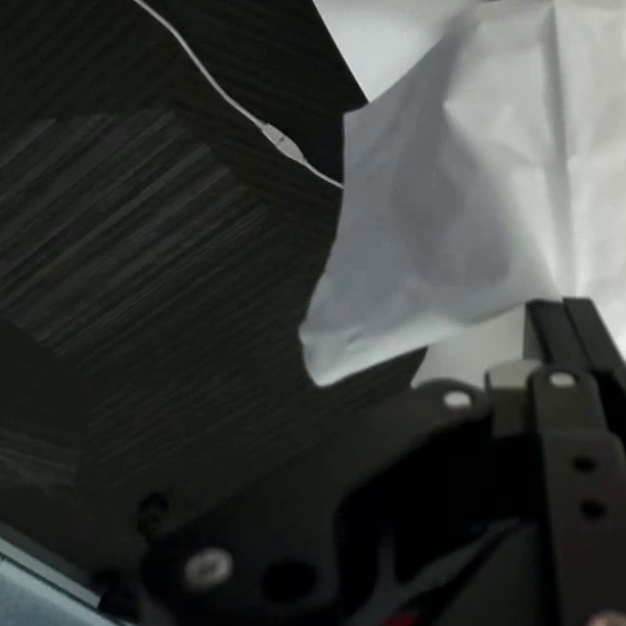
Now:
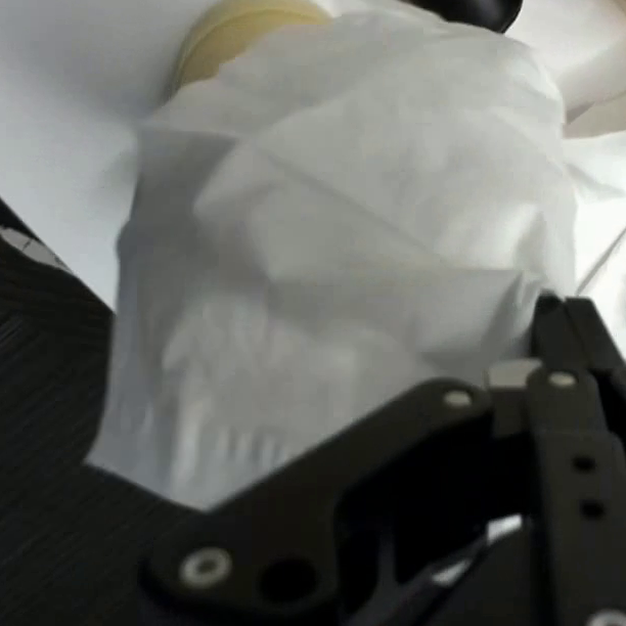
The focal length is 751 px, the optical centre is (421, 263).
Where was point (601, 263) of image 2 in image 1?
out of view
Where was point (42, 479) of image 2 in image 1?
[264, 355]
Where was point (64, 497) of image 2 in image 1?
[279, 375]
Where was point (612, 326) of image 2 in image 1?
out of view
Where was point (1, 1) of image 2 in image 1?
out of view
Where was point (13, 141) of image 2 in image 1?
out of view
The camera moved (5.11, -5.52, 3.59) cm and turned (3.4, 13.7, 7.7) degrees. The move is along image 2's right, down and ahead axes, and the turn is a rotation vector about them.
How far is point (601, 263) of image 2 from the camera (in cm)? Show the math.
Same point in image 1: out of view, so can't triangulate
Depth by eye ≈ 50.5 cm
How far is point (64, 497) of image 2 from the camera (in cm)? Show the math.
Same point in image 1: (279, 375)
Lens distortion: small
Without the rotation = (279, 375) rotated by (-3.4, -13.7, -7.7) degrees = (99, 464)
Disparity in x = 99 - 64 = 35 px
Pixels from centre = 99 - 421 = -322 px
Depth = (focal length × move right - pixels from centre × move ahead) / disparity = (751 × 5.11 - (-322) × 3.59) / 35 = (3837.61 - (-1155.98)) / 35 = 4993.59 / 35 = 142.7 cm
